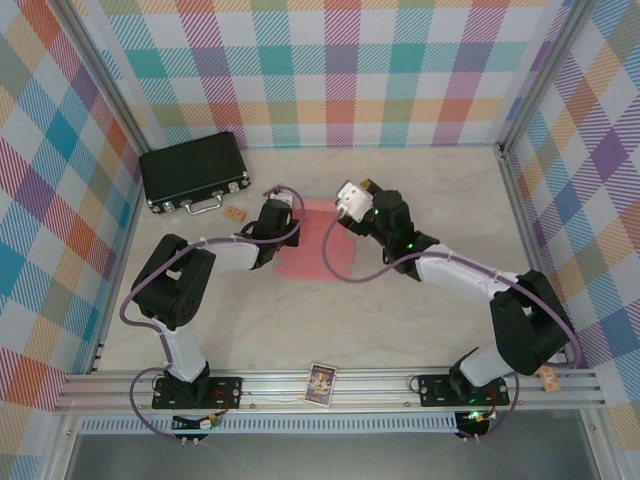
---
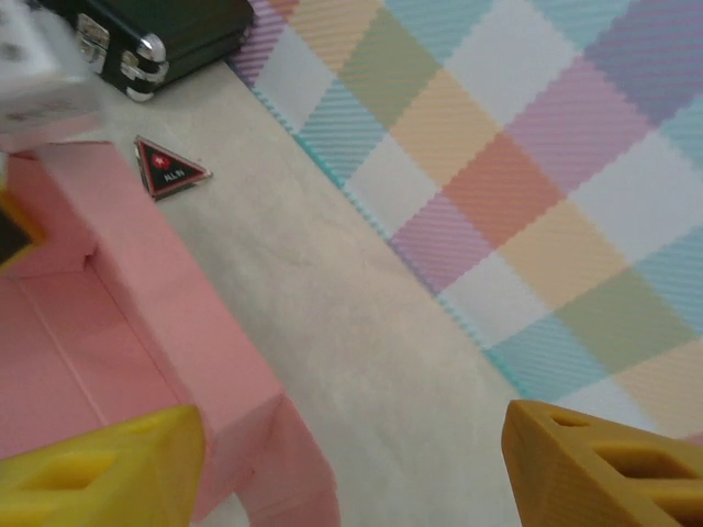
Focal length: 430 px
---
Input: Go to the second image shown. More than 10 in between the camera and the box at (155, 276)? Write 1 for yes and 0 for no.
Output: 0
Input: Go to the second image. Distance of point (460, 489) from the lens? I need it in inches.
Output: 14.0
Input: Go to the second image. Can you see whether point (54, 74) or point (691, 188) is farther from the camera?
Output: point (691, 188)
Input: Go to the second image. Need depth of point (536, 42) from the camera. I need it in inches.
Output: 14.4
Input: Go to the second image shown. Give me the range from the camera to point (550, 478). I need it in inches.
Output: 2.9
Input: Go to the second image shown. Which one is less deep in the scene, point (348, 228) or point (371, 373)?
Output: point (371, 373)
